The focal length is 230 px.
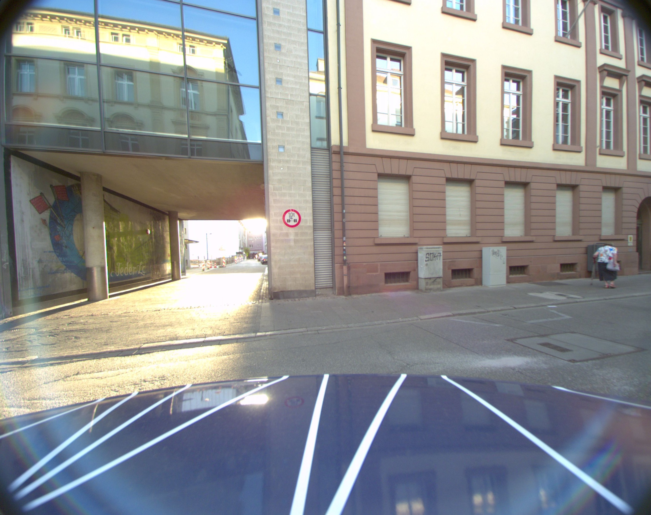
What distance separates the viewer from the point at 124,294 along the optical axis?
9697 mm

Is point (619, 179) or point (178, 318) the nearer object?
point (178, 318)

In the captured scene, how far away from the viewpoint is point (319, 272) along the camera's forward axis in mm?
7444

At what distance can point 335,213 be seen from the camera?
723cm

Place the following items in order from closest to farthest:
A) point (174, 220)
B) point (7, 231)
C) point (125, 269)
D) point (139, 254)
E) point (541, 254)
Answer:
point (7, 231)
point (541, 254)
point (125, 269)
point (139, 254)
point (174, 220)

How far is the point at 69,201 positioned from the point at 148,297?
3.92 meters

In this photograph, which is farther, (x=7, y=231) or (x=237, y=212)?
(x=237, y=212)

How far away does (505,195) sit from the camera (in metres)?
8.87

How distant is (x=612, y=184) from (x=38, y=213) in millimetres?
21347

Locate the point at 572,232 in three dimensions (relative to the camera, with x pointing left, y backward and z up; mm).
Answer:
(-10755, -10024, 1189)

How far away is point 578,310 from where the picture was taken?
612cm

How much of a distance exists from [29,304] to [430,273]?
11582 millimetres

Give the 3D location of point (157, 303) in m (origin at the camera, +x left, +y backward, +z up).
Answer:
(5.64, -7.60, -1.46)

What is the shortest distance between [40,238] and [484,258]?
14.1 m

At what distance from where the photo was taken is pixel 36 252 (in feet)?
20.7

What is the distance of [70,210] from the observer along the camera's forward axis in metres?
7.48

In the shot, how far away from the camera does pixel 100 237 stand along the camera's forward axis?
7668 millimetres

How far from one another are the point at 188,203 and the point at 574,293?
54.3 feet

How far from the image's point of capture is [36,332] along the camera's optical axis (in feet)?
16.6

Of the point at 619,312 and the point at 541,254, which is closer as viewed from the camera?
the point at 619,312

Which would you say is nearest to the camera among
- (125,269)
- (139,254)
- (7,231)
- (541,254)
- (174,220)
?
(7,231)

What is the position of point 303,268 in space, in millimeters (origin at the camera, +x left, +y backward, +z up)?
(738, -7087, -262)

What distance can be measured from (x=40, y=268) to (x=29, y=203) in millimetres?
1784
